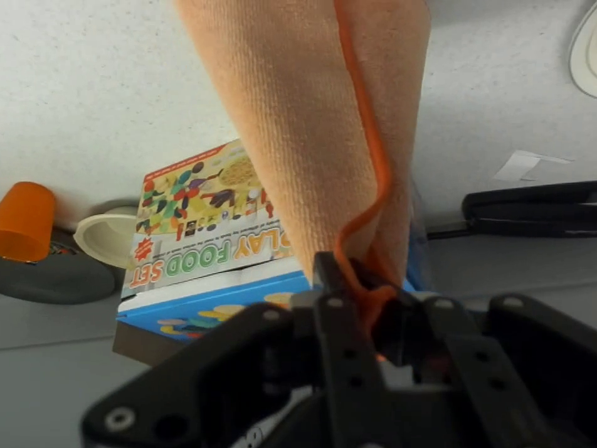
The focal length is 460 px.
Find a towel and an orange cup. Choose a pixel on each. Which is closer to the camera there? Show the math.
Towel: at (266, 41), depth: about 20.2 cm
Orange cup: at (17, 228), depth: about 53.0 cm
Comparison: 20.2 < 53.0
Answer: towel
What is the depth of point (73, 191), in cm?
59.4
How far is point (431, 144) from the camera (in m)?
0.486
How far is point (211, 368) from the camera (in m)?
0.100
